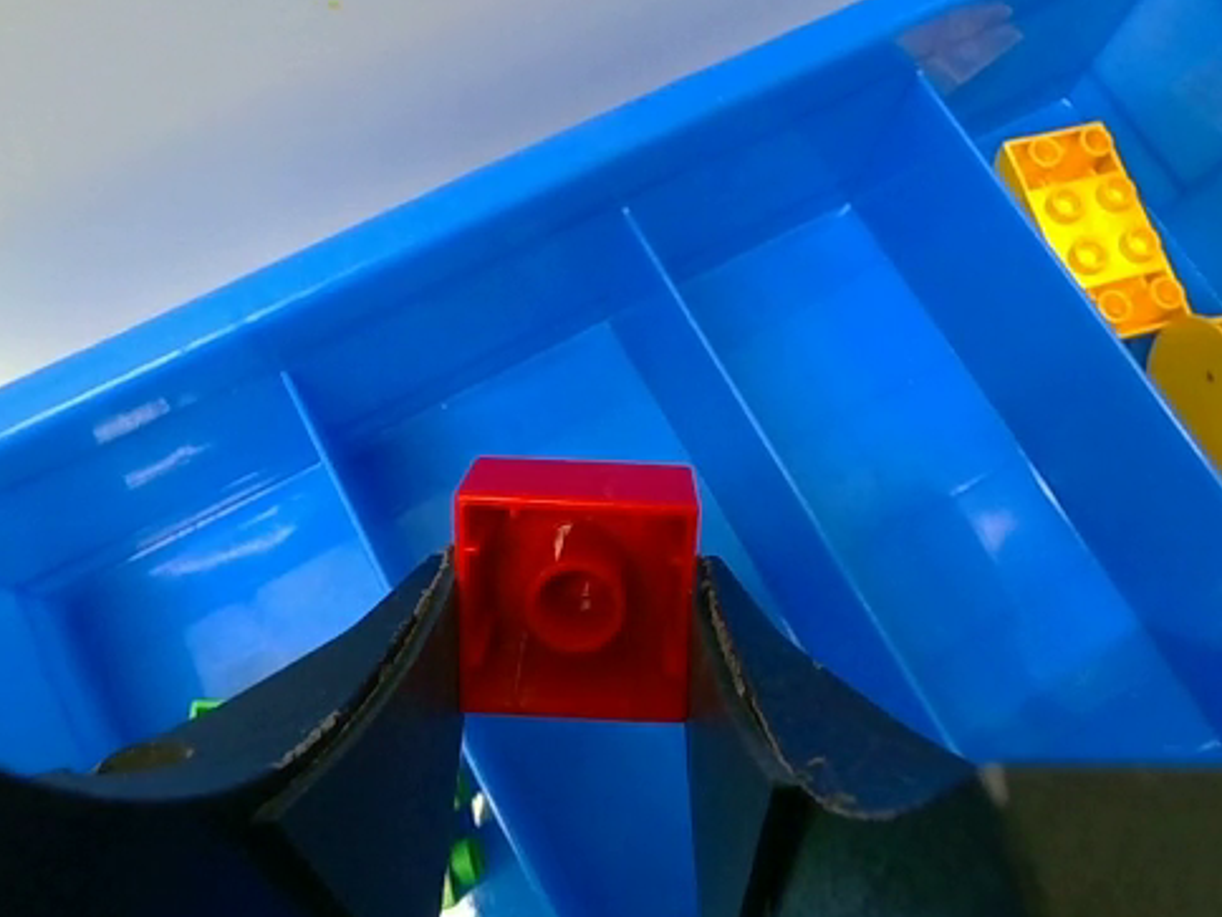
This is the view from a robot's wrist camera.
If the red square plastic block at x=574, y=549 and the red-and-yellow block at x=1066, y=178 were accidentally swapped, on which side of the red square plastic block at x=574, y=549 would the red-and-yellow block at x=1066, y=178 then be, left or right? Left.
Suppose a lens blur is added that grows stronger with distance from the camera. Which of the red square plastic block at x=574, y=549 or the red-and-yellow block at x=1066, y=178 would be less blurred? The red square plastic block.
With zero at the image's left edge, would a horizontal ruler reading at the red square plastic block at x=574, y=549 exceed one at the red-and-yellow block at x=1066, y=178? No.
A horizontal line sweeps up the photo from the bottom edge. Which of the red-and-yellow block at x=1066, y=178 or the red square plastic block at x=574, y=549 does it touch first? The red square plastic block.
If the red-and-yellow block at x=1066, y=178 and the red square plastic block at x=574, y=549 were towed in a line straight toward the camera, would the red-and-yellow block at x=1066, y=178 be in front? No.
